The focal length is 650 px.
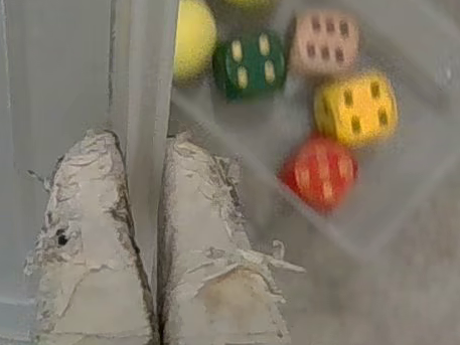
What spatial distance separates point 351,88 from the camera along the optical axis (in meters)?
0.537

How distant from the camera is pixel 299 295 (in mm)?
584

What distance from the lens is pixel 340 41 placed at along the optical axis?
537 mm

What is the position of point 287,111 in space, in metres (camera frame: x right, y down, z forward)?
(0.045, -0.053, 0.584)

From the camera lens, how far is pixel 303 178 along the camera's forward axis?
0.532m

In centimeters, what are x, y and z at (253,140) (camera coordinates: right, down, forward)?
(1.7, -2.8, 57.9)

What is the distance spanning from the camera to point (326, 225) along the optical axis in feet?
1.822

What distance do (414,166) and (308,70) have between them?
127 millimetres

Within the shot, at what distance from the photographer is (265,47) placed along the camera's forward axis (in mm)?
524

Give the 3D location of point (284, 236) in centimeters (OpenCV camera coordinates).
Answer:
(4.3, 5.5, 58.1)

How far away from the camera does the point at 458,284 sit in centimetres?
60.8

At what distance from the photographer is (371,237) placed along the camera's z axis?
1.761 feet

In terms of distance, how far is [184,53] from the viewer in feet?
1.658
